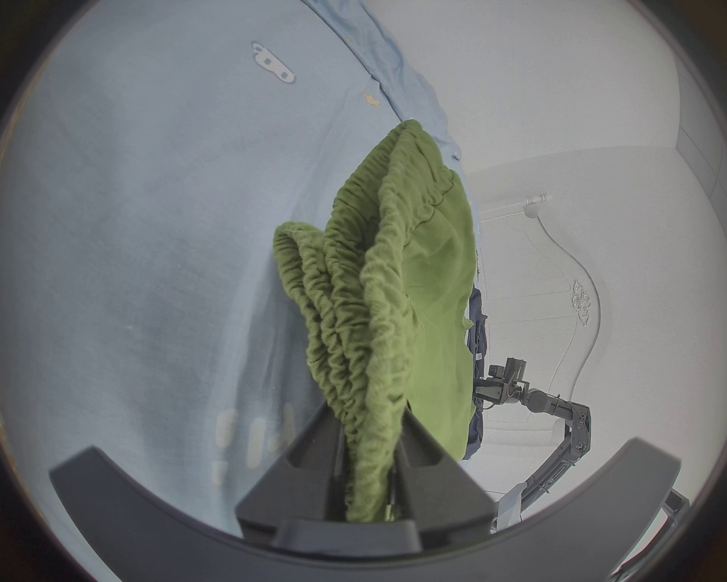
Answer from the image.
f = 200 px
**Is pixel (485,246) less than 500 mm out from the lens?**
no

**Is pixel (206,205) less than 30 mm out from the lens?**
no

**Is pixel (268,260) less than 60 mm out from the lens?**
no

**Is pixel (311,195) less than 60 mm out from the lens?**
no

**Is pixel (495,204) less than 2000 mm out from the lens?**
yes

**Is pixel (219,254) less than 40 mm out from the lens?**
no

